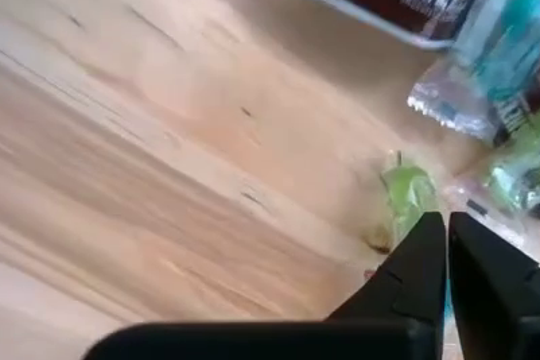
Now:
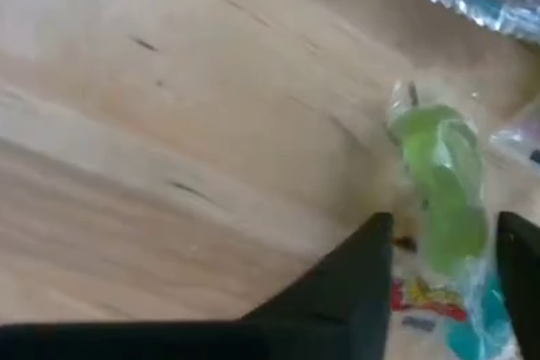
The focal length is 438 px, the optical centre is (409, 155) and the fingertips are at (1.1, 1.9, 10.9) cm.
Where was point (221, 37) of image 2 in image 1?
[292, 113]
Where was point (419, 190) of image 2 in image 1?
[395, 216]
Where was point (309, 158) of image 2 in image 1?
[330, 189]
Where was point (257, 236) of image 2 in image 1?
[291, 235]
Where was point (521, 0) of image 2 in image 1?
[469, 111]
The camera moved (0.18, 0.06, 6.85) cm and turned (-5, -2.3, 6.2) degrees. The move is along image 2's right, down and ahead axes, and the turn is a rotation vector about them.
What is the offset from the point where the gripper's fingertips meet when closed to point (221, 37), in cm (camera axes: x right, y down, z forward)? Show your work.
In image 1: (292, 113)
Lens distortion: small
With the camera's turn undone = (292, 113) rotated by (5, 2.3, -6.2) degrees = (304, 87)
Parallax in x = 304 - 221 = 83 px
Pixels from centre = 304 - 409 = -105 px
Depth = (focal length * move right - pixels from centre * move ahead) / parallax = (438 * 0.18 - (-105) * 6.85) / 83 = (78.84 - (-719.25)) / 83 = 798.09 / 83 = 9.6 cm
Right of the camera = (x - centre x) * depth / focal length = (221 - 409) * 9.6 / 438 = -4.1 cm
Down from the camera = (y - centre y) * depth / focal length = (37 - 155) * 9.6 / 438 = -2.6 cm
Offset = (right, down, depth) - fingertips = (-4.1, -2.6, 9.6) - (1.1, 1.9, 10.9) = (-5.2, -4.5, -1.3) cm
Between the fingers? no
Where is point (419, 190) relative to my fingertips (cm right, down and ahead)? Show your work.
In image 1: (395, 216)
Lens distortion: small
With the camera's turn undone = (395, 216) rotated by (5, 2.3, -6.2) degrees = (417, 178)
Parallax in y = 178 - 190 = -12 px
Pixels from centre = 178 - 155 = 23 px
Depth = (focal length * move down - pixels from centre * move ahead) / parallax = (438 * 0.06 - 23 * 6.85) / (-12) = (26.28 - 157.55) / (-12) = -131.27 / (-12) = 10.9 cm
Right of the camera = (x - centre x) * depth / focal length = (419 - 409) * 10.9 / 438 = 0.2 cm
Down from the camera = (y - centre y) * depth / focal length = (190 - 155) * 10.9 / 438 = 0.9 cm
Offset = (right, down, depth) - fingertips = (0.2, 0.9, 10.9) - (1.1, 1.9, 10.9) = (-0.9, -1.0, 0.0) cm
Between the fingers? yes
